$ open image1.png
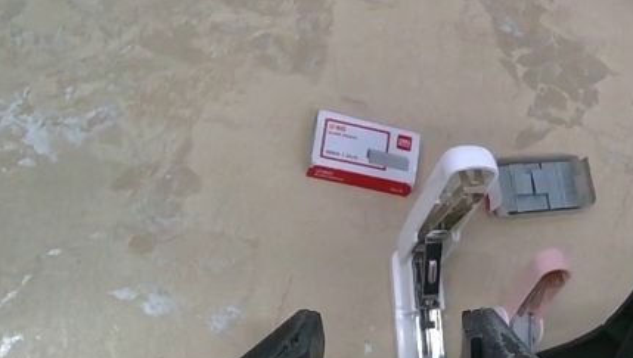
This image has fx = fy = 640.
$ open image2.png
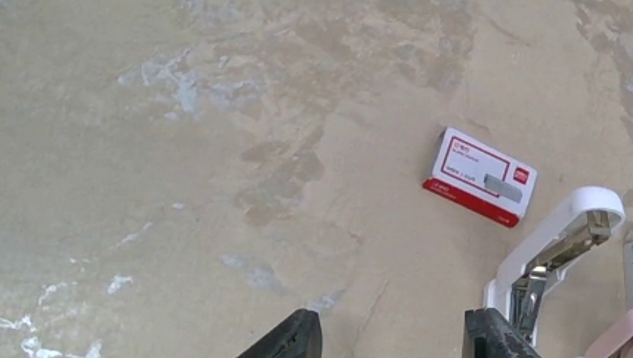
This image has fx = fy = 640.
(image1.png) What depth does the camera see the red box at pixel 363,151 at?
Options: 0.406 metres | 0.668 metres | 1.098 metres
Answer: 0.406 metres
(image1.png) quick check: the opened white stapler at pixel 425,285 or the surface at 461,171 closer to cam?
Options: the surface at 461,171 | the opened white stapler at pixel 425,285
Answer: the surface at 461,171
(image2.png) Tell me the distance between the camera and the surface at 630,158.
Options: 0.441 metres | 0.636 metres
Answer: 0.441 metres
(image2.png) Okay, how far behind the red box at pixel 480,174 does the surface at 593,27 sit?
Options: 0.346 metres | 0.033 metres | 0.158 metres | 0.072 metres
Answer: 0.072 metres
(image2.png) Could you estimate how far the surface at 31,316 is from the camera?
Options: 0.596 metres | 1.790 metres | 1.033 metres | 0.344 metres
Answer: 0.344 metres
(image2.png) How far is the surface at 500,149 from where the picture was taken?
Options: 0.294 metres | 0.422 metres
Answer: 0.422 metres
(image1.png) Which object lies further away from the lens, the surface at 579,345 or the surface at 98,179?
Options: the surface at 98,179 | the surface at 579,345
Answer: the surface at 98,179
